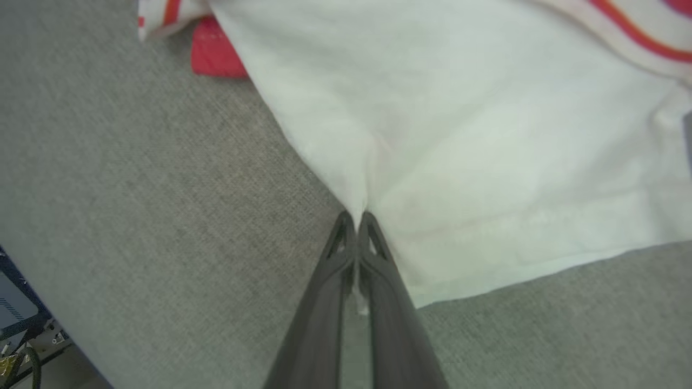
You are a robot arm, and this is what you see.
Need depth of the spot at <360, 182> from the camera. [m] 0.091m
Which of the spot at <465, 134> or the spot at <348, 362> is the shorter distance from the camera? the spot at <465, 134>
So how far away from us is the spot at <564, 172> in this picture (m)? 0.085m
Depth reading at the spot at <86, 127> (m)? 0.098m
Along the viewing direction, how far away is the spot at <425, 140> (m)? 0.087m
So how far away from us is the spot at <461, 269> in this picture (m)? 0.094m
